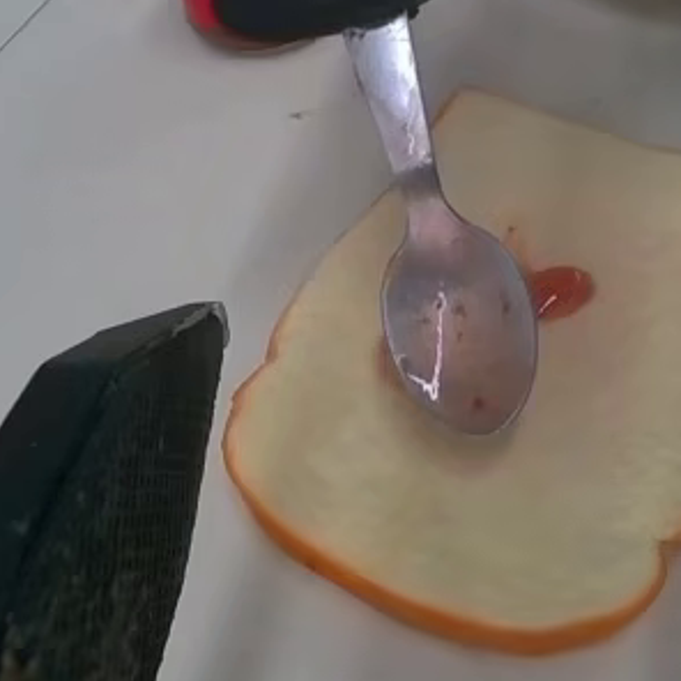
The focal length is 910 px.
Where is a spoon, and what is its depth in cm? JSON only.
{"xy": [458, 325], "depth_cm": 18.8}
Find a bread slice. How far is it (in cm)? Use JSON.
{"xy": [521, 541], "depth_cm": 17.7}
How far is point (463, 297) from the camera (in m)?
0.189
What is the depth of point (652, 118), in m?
0.264
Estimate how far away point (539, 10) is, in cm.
30.5
